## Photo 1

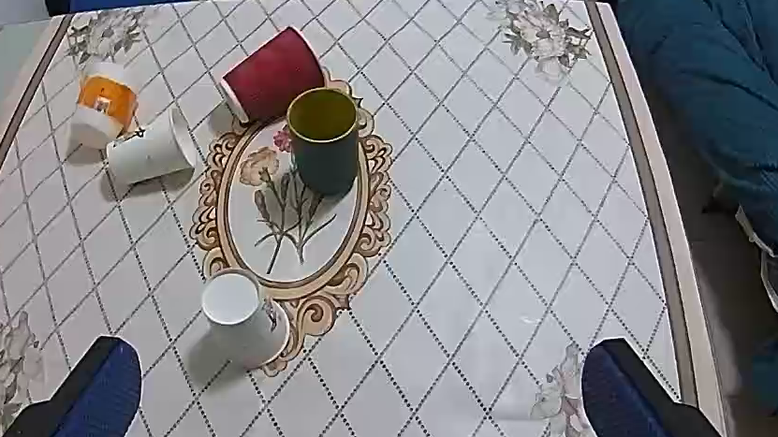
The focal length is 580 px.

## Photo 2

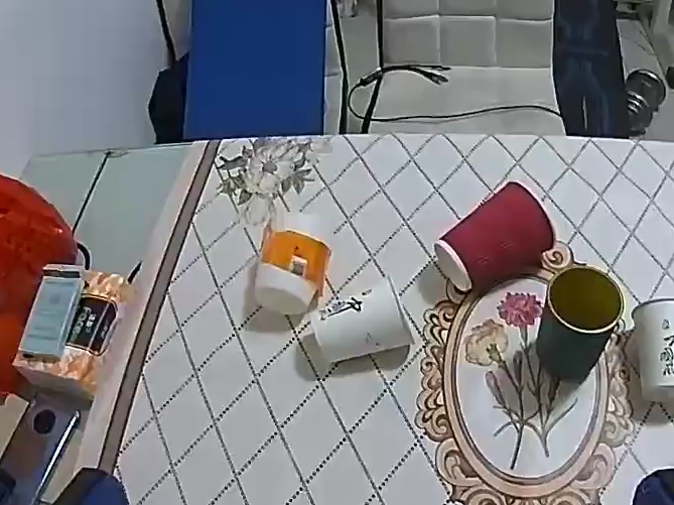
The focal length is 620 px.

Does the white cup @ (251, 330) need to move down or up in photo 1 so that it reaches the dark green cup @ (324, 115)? Up.
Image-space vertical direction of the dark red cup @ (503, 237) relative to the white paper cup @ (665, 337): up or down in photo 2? Up.
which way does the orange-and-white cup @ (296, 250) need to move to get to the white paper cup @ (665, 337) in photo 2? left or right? Right.
